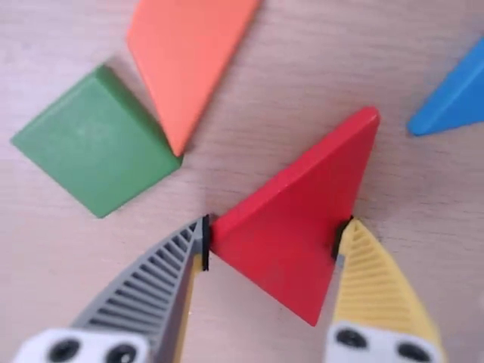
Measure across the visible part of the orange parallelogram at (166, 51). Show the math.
True size ≈ 2.6 cm
Edges: (127, 31), (220, 79)
Size in pixels = √((220 - 127)² + (79 - 31)²) = 105 px
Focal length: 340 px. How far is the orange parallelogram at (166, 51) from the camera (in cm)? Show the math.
Depth = focal length · true size / size in pixels = 340 · 2.6 / 105 = 8.4 cm
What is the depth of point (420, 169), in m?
0.108
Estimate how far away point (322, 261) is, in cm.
12.9
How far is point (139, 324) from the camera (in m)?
0.078
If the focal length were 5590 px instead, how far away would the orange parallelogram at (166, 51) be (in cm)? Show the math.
Depth = focal length · true size / size in pixels = 5590 · 2.6 / 105 = 138.4 cm
